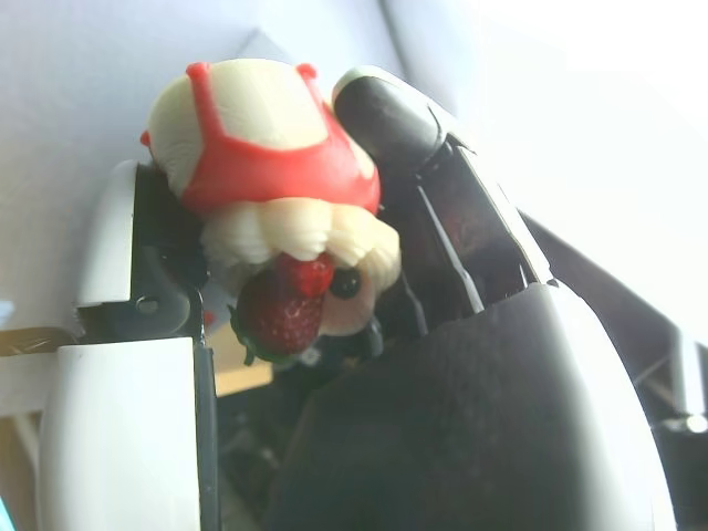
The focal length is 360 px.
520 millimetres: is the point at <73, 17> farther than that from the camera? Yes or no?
no
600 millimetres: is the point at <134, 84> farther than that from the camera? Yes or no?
no
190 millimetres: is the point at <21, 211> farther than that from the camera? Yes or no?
yes
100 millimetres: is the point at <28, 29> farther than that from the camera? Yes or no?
yes
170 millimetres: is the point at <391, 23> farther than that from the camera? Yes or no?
yes
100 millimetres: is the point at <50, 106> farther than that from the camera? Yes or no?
yes
